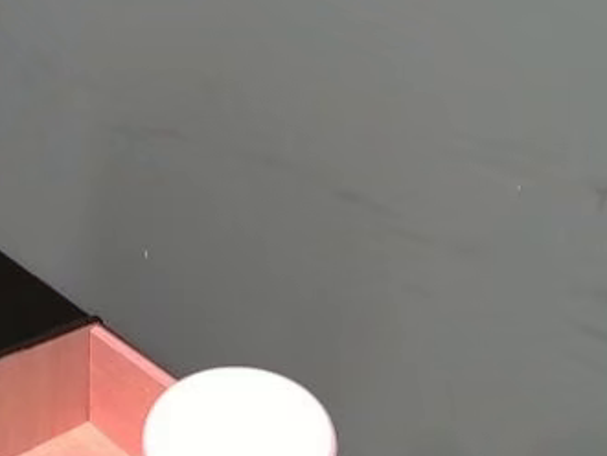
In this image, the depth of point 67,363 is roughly 12.2 inches.
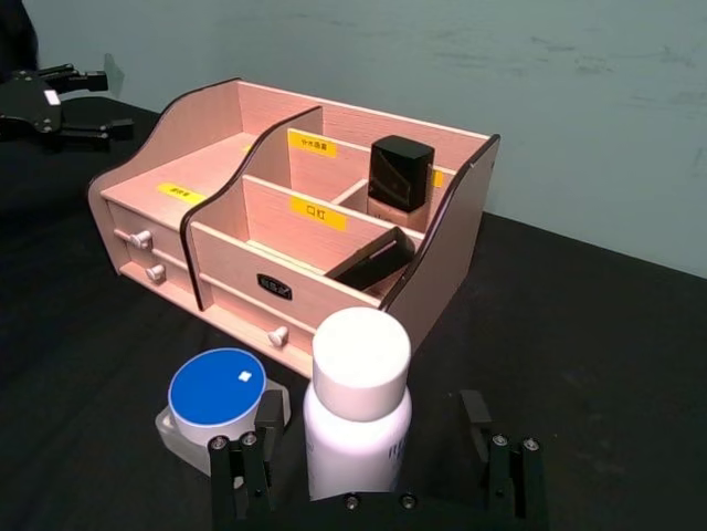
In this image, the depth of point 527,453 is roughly 5.2 inches.
